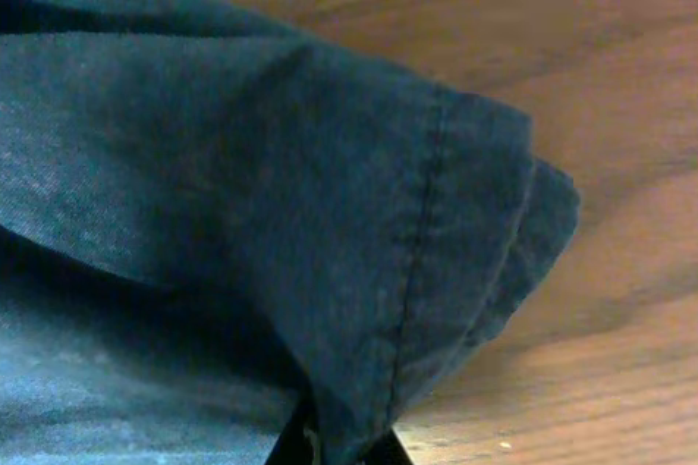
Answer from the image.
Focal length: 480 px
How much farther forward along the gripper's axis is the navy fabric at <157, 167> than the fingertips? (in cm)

0.8 cm

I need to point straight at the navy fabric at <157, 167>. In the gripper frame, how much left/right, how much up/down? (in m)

Left: 0.030 m / up: 0.052 m

